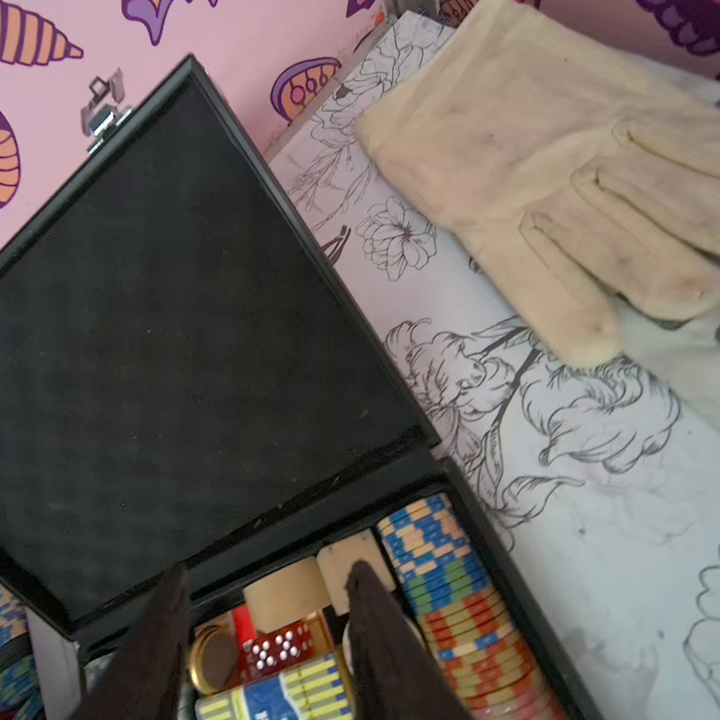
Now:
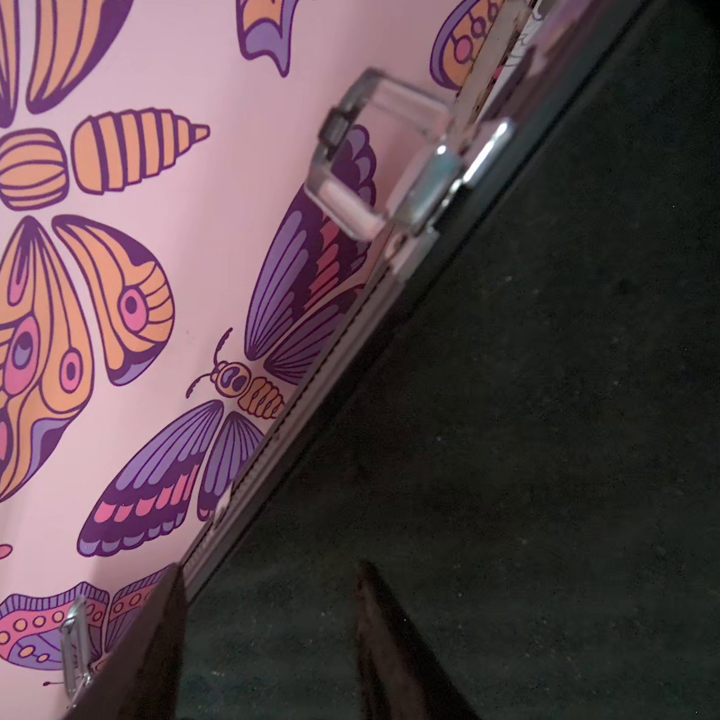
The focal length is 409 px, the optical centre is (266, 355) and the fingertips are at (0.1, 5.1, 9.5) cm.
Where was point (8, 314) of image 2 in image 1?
out of view
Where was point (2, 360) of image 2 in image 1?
out of view
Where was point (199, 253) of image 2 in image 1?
[52, 141]
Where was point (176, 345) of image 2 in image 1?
[13, 210]
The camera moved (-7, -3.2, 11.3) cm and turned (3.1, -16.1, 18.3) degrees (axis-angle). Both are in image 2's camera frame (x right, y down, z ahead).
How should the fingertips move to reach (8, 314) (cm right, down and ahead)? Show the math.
Match in image 1: out of view, so can't triangulate
Depth by eye ≈ 23.3 cm
Right of the camera = (x - centre x) · depth / focal length = (8 - 266) · 23.3 / 409 = -14.7 cm
Down from the camera = (y - centre y) · depth / focal length = (314 - 355) · 23.3 / 409 = -2.3 cm
From the fingertips = (right, down, depth) - fingertips = (-14.7, -2.3, 23.3) - (0.1, 5.1, 9.5) = (-14.8, -7.4, 13.8) cm
Between the fingers? no
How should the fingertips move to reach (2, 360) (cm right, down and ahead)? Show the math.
Match in image 1: out of view, so can't triangulate
Depth by eye ≈ 24.3 cm
Right of the camera = (x - centre x) · depth / focal length = (2 - 266) · 24.3 / 409 = -15.7 cm
Down from the camera = (y - centre y) · depth / focal length = (360 - 355) · 24.3 / 409 = 0.3 cm
From the fingertips = (right, down, depth) - fingertips = (-15.7, 0.3, 24.3) - (0.1, 5.1, 9.5) = (-15.8, -4.8, 14.8) cm
Between the fingers? no
